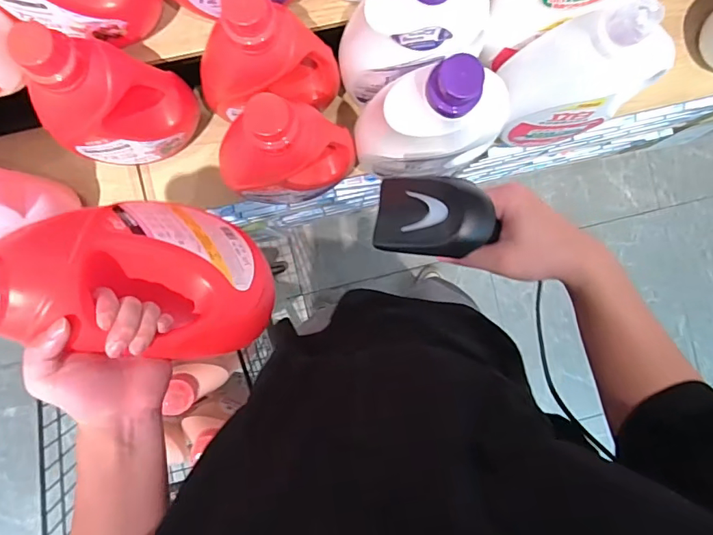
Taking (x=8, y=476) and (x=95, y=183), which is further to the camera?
(x=8, y=476)

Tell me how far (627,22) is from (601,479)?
0.498 meters

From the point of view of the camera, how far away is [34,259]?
15.41 inches

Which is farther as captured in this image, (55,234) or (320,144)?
(320,144)

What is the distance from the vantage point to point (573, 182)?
67.61 inches

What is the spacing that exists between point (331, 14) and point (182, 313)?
50.0cm

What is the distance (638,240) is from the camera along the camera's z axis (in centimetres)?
177.3

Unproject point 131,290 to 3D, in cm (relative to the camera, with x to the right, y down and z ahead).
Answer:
(-21.4, 2.1, 46.6)

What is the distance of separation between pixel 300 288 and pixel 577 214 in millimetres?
1026

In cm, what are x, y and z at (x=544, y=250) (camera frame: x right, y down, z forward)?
(16.5, -1.5, 42.2)

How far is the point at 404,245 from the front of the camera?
415 mm

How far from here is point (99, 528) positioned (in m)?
0.396

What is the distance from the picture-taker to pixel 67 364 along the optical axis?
1.304ft

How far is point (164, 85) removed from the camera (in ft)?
2.248

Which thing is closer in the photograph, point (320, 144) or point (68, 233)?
point (68, 233)

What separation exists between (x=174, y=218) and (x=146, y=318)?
0.136 metres

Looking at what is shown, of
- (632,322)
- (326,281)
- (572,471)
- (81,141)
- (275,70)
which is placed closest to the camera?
(572,471)

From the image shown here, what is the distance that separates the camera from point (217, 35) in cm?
58.6

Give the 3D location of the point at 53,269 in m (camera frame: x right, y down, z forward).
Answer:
(-0.242, 0.001, 0.391)

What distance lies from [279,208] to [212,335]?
23.33 inches

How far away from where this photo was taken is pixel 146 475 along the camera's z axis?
419mm

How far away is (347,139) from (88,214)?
349mm

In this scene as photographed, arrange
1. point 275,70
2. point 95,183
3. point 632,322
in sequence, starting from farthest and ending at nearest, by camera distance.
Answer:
point 95,183, point 275,70, point 632,322
